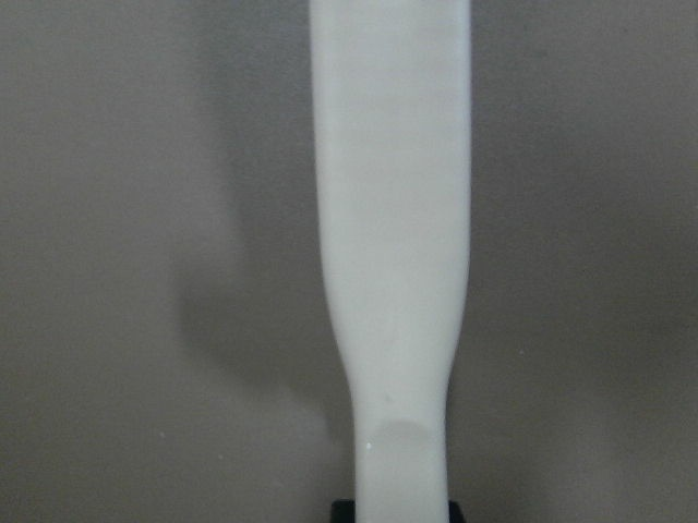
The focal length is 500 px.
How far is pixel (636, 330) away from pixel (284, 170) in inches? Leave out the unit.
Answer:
5.8
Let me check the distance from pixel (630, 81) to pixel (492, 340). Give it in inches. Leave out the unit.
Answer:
4.3
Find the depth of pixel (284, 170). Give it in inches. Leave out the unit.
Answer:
7.6
